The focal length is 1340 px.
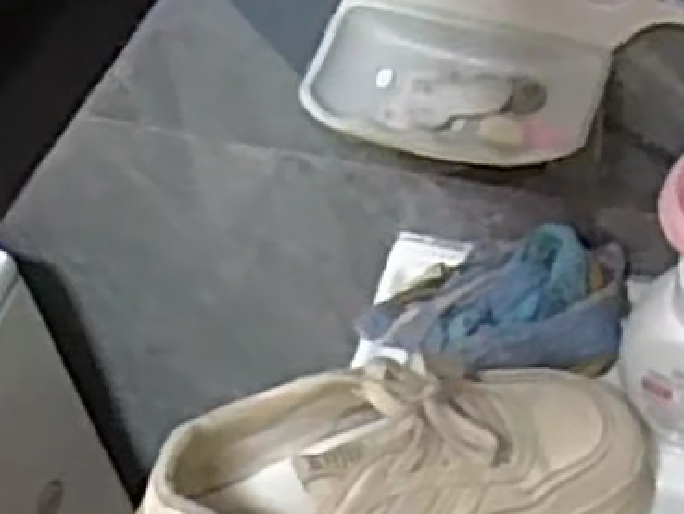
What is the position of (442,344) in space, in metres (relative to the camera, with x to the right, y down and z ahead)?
(0.050, 0.043, 0.664)

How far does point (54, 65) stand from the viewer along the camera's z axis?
1.005 ft

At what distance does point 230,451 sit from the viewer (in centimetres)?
62.5

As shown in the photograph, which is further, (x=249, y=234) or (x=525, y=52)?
(x=249, y=234)

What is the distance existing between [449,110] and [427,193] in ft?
0.463

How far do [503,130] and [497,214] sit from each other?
13.4 centimetres

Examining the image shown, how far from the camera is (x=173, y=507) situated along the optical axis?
0.550 m

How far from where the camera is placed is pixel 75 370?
0.906m

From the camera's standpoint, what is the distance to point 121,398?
3.089ft

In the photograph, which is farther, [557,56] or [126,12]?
[557,56]

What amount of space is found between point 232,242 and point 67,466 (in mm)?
238

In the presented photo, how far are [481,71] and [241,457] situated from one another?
208 millimetres

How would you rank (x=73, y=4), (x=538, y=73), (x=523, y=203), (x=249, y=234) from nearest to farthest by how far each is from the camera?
(x=73, y=4)
(x=538, y=73)
(x=523, y=203)
(x=249, y=234)

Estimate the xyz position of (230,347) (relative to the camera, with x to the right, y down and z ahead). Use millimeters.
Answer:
(-72, 59, 871)

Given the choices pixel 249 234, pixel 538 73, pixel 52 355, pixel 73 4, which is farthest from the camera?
pixel 52 355

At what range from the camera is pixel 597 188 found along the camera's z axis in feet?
2.184

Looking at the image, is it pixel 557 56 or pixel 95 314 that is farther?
pixel 95 314

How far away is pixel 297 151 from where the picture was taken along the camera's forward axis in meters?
0.709

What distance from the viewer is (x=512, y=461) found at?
589 mm

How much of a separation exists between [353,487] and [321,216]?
22.4 cm

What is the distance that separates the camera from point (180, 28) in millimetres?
674

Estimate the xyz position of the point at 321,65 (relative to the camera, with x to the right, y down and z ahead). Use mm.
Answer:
(-9, -84, 599)

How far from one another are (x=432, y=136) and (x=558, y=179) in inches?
5.02
